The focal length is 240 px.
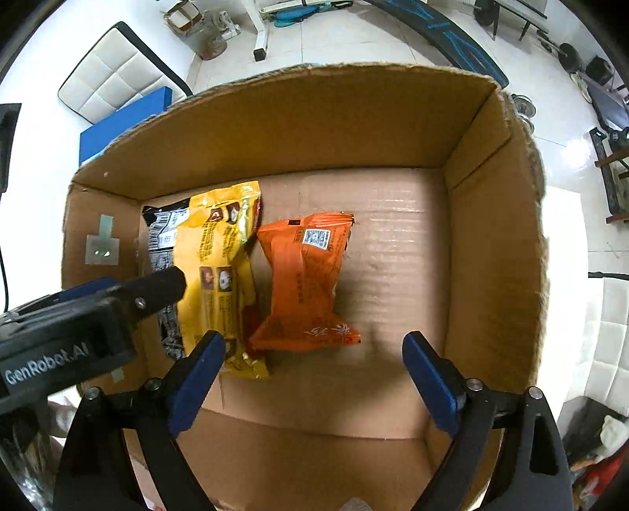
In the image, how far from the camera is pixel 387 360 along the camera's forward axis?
173mm

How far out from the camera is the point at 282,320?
0.153 metres

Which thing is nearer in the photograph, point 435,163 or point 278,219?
point 435,163

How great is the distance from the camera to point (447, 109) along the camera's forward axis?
0.090 meters

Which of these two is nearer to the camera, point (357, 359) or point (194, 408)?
point (194, 408)

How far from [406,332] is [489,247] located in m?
0.092

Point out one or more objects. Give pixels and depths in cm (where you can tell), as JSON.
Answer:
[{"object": "box", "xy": [491, 236], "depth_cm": 10.1}, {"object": "white cushioned seat", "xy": [114, 75]}, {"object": "yellow bag", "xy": [220, 275], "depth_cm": 16.0}]

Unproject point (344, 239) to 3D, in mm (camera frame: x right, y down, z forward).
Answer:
(20, -17, 162)

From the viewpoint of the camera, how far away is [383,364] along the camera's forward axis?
0.571 ft

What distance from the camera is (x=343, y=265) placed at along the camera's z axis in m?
0.179

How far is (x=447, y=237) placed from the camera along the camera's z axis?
162mm

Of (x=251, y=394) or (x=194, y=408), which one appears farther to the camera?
(x=251, y=394)

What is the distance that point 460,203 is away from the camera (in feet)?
0.452

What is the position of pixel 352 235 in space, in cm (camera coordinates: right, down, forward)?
(2.8, -2.2, 17.7)

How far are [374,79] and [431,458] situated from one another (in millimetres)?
252

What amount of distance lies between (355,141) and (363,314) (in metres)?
0.122

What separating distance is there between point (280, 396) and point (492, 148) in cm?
23.7

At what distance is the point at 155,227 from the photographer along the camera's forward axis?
0.175 meters
